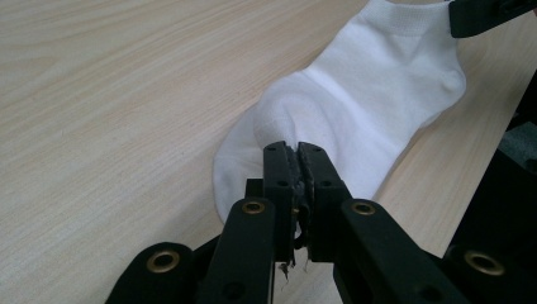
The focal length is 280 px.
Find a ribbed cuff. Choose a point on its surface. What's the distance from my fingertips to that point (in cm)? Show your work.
Where the fingertips would meet: pixel (292, 170), depth ≈ 11.4 cm
Ribbed cuff: pixel (403, 19), depth ≈ 16.2 cm
Ahead = object depth − fingertip depth = 16.2 − 11.4 = 4.8 cm
Right of the fingertips ≈ 7.0 cm
Down from the fingertips ≈ -8.6 cm
Total distance = √(ahead² + right² + down²) = √(4.8² + 7.0² + (-8.6)²) = 12.1 cm
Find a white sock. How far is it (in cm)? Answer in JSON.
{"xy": [351, 105], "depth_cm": 18.0}
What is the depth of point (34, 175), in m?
0.13
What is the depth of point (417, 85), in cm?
18.4
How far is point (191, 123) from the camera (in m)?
0.16
